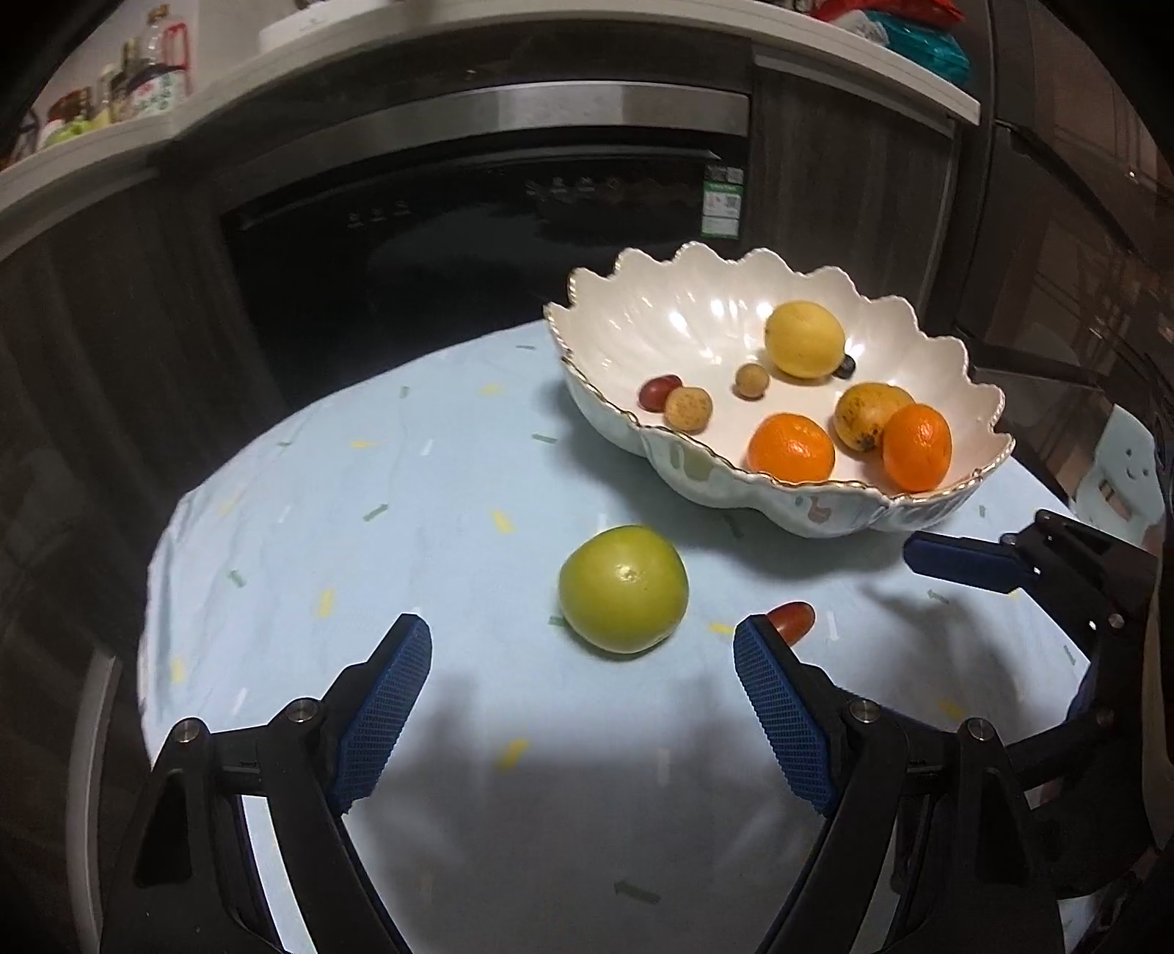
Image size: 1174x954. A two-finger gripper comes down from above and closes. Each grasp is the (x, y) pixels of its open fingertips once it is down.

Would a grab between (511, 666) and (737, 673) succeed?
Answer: No

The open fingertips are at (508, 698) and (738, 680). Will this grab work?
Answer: No

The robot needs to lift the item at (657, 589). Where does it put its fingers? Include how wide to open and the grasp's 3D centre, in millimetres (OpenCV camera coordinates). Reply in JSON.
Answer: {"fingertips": [[517, 597], [724, 596]], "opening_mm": 84, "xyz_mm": [16, 39, 174]}

